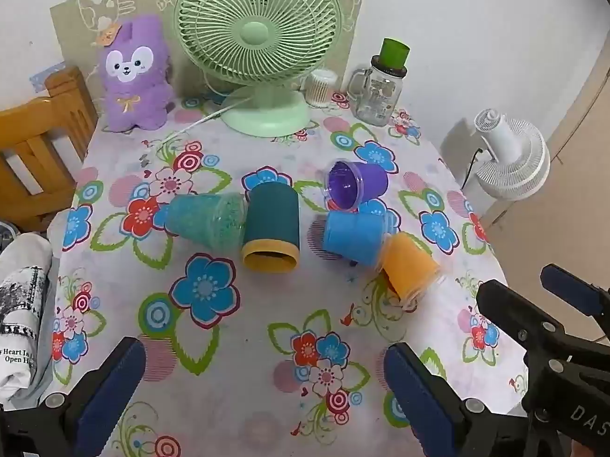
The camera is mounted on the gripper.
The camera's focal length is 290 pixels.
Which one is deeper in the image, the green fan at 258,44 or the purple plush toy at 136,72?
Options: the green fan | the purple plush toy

the purple plush toy

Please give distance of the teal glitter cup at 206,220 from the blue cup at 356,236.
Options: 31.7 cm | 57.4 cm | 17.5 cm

17.5 cm

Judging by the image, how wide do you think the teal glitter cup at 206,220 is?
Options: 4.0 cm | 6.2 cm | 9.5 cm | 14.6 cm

6.2 cm

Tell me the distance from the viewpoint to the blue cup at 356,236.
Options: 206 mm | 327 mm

327 mm

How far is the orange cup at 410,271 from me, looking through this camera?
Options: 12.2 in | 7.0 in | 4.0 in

12.2 in

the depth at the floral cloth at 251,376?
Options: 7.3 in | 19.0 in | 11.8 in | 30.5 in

11.8 in

